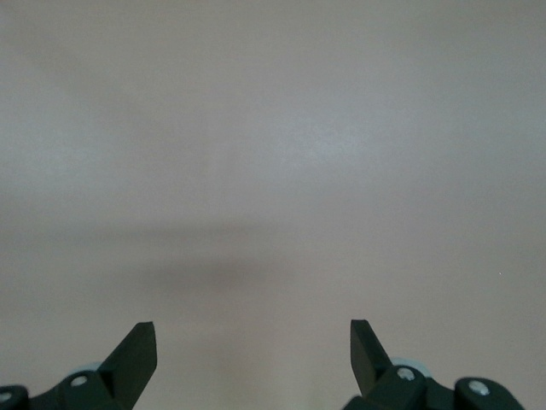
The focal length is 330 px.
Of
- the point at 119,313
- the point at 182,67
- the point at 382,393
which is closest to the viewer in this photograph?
the point at 382,393

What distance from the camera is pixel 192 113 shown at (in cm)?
62.5

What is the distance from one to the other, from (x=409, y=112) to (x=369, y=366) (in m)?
0.597

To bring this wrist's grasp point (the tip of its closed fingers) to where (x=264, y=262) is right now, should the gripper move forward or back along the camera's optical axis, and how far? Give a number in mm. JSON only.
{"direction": "forward", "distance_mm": 488}

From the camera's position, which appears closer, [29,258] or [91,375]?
[91,375]

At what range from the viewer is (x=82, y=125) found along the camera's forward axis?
2.064 ft

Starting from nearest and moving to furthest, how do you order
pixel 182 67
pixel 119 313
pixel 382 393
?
1. pixel 382 393
2. pixel 182 67
3. pixel 119 313

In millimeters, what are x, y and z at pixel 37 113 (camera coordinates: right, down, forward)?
(-458, -179, 628)

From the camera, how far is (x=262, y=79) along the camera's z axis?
61.7 cm

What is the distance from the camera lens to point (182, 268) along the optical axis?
654 millimetres

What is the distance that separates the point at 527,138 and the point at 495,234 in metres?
0.191

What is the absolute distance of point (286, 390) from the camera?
0.677 metres

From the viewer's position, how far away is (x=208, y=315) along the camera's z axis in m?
0.664

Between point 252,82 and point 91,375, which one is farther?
point 252,82

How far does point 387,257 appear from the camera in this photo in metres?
0.647

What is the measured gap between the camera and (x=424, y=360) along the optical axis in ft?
2.189

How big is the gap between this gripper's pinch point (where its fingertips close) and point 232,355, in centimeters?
56.9

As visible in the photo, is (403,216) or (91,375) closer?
(91,375)

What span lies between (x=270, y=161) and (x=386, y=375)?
54.7cm

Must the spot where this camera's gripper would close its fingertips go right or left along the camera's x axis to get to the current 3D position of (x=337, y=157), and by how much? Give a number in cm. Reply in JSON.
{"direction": "right", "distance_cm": 12.9}

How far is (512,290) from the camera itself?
0.650 metres

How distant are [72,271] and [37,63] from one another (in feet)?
1.325

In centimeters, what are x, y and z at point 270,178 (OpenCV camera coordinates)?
(-0.8, -5.3, 63.6)

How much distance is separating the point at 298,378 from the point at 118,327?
382 mm

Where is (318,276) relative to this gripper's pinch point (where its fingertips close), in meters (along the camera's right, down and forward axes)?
(0.097, 0.078, 0.489)

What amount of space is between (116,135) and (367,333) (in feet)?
2.076

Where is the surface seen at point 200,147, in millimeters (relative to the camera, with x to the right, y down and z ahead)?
(-142, -113, 632)
